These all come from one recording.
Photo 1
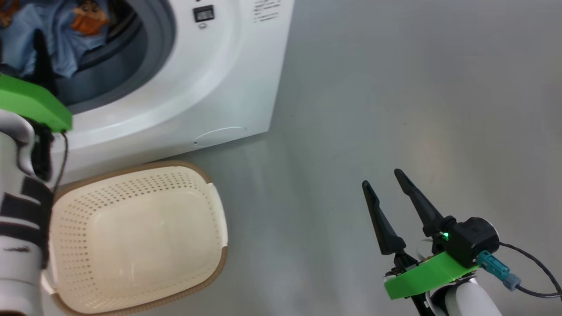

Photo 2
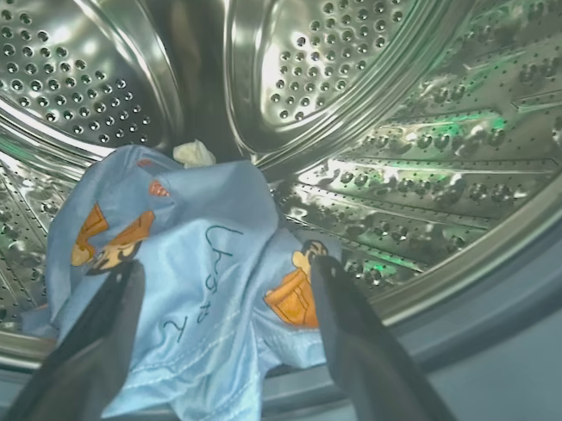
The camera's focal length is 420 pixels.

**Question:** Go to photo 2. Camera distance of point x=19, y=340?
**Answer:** approx. 17.8 cm

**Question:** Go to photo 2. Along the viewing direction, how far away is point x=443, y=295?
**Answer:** approx. 18.3 cm

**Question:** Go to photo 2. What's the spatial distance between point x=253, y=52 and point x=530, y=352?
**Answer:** approx. 29.7 cm

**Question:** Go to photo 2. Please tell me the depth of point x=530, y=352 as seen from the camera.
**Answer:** approx. 15.1 cm

